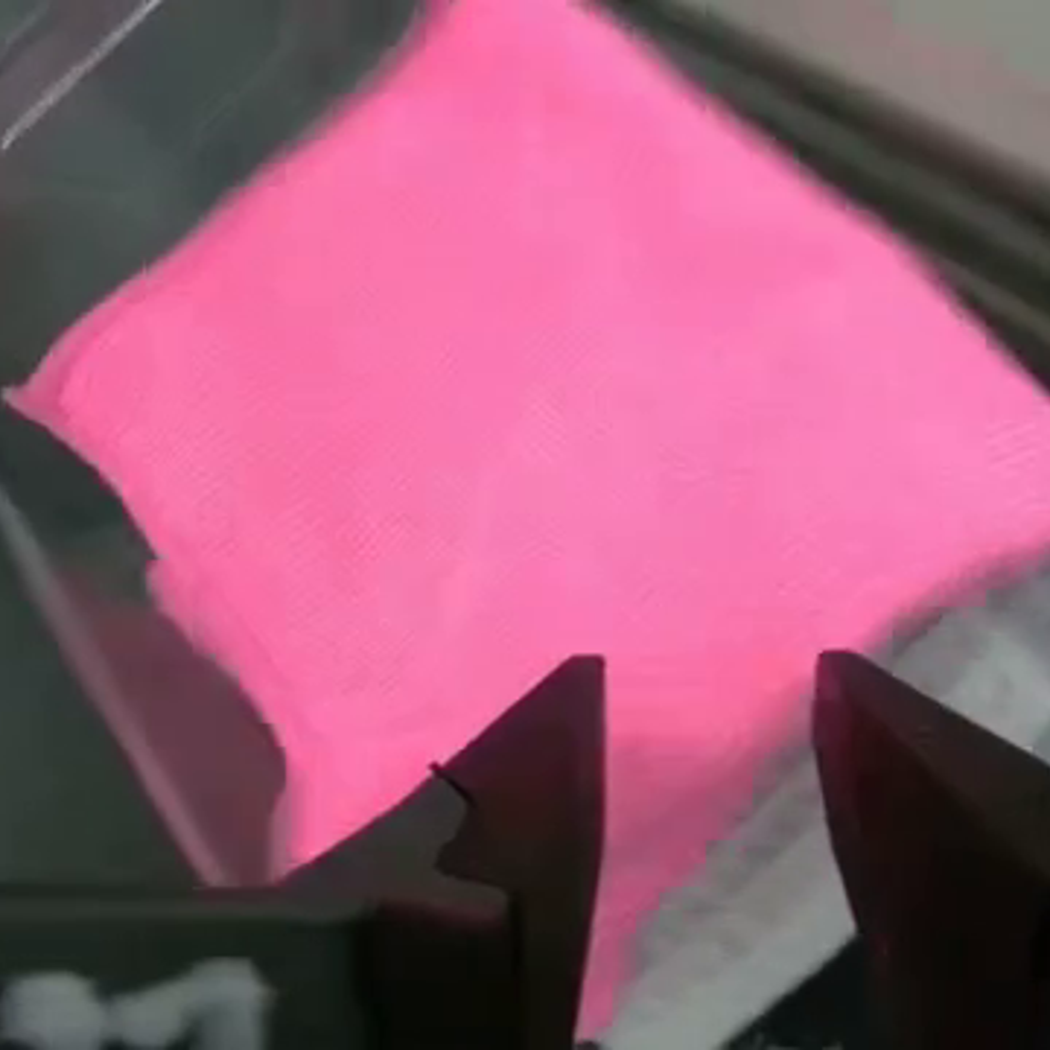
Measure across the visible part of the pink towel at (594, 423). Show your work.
Actual size ≈ 13.9 cm
Edges: (278, 733), (829, 195)
Size in pixels = sqrt((829 - 278)^2 + (733 - 195)^2) = 770 px
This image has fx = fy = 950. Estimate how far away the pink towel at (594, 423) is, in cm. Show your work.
Depth = focal length * actual size / size in pixels = 950 * 13.9 / 770 = 17.1 cm
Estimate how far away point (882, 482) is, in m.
0.149
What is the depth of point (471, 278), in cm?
18.4
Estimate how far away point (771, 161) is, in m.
0.182
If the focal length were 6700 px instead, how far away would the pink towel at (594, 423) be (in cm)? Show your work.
Depth = focal length * actual size / size in pixels = 6700 * 13.9 / 770 = 120.9 cm
